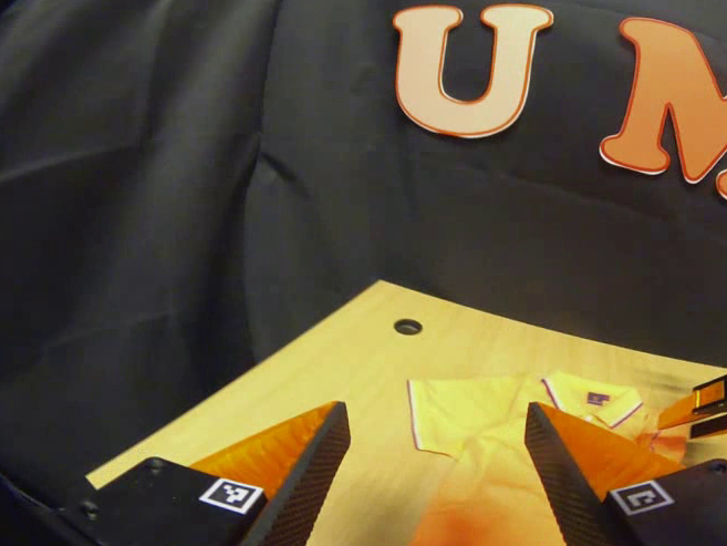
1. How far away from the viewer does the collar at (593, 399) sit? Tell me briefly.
About 45.3 centimetres from the camera.
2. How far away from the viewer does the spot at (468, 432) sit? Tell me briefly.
About 41.8 centimetres from the camera.
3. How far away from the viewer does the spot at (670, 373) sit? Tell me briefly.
About 48.0 centimetres from the camera.
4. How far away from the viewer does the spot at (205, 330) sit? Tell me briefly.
About 81.6 centimetres from the camera.
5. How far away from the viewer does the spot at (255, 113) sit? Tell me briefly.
About 77.2 centimetres from the camera.
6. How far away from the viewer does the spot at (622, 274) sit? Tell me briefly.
About 53.0 centimetres from the camera.
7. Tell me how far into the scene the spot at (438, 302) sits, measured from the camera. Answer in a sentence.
The depth is 79.4 centimetres.
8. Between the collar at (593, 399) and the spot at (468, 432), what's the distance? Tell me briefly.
Straight line: 23.2 centimetres.
